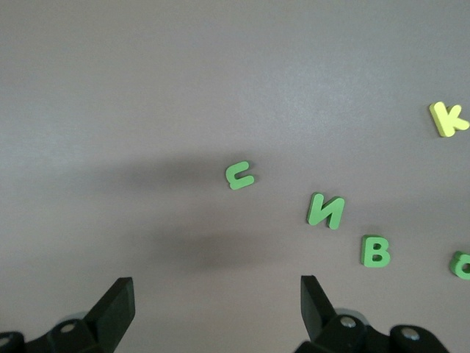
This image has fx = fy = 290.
The TCP must translate sideways to align with the green letter at pixel (332, 209), by 0.104 meters right.
Looking through the wrist camera, the vertical separation between the gripper's forward line and the green letter at pixel (332, 209) is 0.016 meters up.
Along where the gripper points, the separation between its tips and the green letter at pixel (332, 209) is 0.110 meters.
